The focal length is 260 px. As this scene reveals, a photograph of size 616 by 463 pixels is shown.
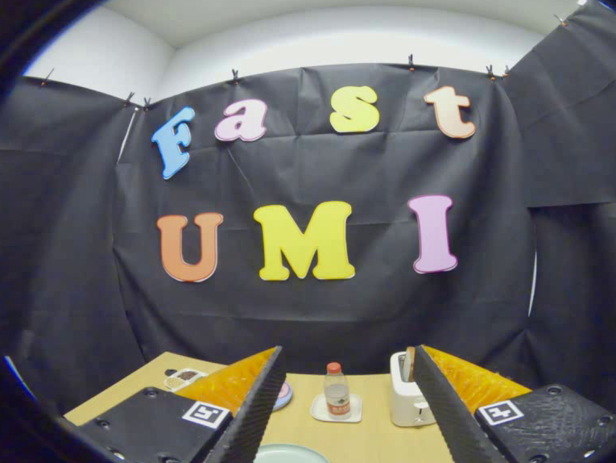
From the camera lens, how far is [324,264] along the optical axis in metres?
0.898

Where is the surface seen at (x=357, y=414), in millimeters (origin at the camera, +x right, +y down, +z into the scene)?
(104, 552, 509)

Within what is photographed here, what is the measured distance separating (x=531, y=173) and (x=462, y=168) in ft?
0.981

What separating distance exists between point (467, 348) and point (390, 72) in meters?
1.373

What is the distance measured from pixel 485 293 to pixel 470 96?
947 millimetres

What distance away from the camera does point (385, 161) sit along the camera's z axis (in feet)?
2.925

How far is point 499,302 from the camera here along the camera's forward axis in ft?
2.366

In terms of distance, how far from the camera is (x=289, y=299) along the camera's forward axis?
35.64 inches

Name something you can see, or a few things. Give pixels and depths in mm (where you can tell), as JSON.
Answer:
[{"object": "small bottle", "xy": [336, 390], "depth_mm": 480}, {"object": "wooden table", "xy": [360, 442]}, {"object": "white toaster", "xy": [408, 401], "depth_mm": 399}, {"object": "pink dish", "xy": [284, 397]}]

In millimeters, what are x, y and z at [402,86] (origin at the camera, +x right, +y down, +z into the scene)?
(373, -727, 901)

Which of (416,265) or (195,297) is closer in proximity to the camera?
(416,265)

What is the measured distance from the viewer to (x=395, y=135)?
889mm

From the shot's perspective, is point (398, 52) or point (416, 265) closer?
point (416, 265)

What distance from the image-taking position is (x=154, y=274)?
972 millimetres

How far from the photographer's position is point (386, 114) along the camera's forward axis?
0.903m

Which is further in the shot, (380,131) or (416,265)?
(380,131)

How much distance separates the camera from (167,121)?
105.3 centimetres

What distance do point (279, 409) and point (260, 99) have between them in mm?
1319
